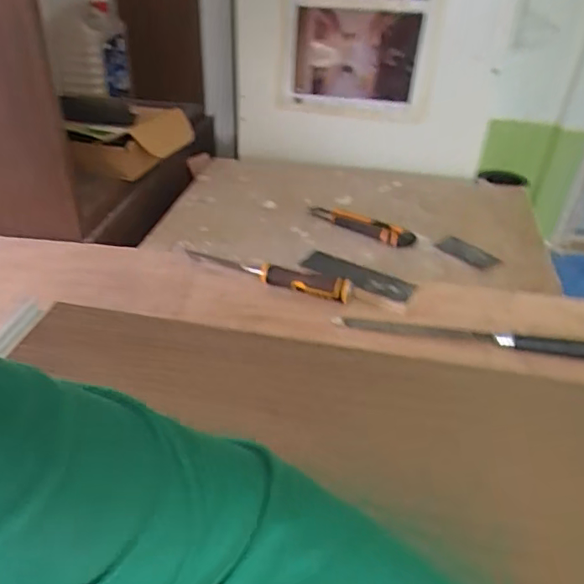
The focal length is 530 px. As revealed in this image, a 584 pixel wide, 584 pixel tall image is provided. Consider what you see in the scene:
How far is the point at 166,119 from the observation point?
1.09 meters

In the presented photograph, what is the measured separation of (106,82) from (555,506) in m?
1.21

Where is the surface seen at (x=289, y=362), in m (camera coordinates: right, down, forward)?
(-0.003, 0.082, 0.612)

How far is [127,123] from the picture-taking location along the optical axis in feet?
3.35

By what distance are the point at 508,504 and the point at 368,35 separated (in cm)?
92.1

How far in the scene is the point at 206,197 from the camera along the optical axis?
3.535 feet

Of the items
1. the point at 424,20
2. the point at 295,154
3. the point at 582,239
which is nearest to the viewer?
the point at 424,20

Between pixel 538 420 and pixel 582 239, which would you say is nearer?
pixel 538 420

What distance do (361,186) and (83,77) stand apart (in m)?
0.68

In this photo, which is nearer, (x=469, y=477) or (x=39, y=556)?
(x=39, y=556)

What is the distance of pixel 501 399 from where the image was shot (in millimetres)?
562

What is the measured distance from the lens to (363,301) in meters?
0.75

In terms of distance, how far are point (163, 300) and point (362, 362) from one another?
30.7 centimetres

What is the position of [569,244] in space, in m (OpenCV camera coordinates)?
(1.242, -0.207, 2.523)

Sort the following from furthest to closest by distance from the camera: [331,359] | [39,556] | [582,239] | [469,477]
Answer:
[582,239] > [331,359] > [469,477] > [39,556]

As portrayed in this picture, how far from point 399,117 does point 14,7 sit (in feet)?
2.49

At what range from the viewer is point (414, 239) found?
3.019 feet

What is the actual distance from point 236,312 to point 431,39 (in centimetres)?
70.7

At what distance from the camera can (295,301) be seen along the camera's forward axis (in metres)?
0.76

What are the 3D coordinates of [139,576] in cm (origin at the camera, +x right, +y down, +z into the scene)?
(-5.9, 11.1, 19.8)

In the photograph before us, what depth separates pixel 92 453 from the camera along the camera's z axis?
7.88 inches

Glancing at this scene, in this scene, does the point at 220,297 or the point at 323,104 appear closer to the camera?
the point at 220,297

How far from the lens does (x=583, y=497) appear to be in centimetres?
48.2
